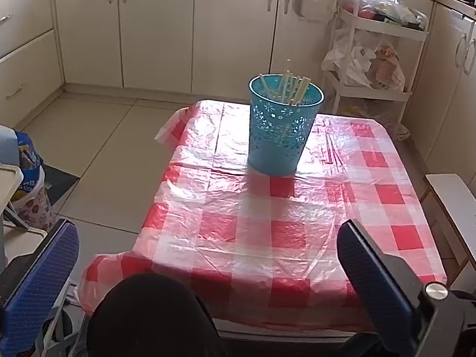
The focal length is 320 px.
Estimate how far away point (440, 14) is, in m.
1.127
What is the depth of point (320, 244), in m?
0.483
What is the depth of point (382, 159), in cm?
67.0
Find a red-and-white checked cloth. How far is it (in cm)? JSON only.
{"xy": [261, 236], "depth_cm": 49.5}
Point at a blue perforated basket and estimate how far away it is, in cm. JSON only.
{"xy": [284, 127], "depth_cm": 55.5}
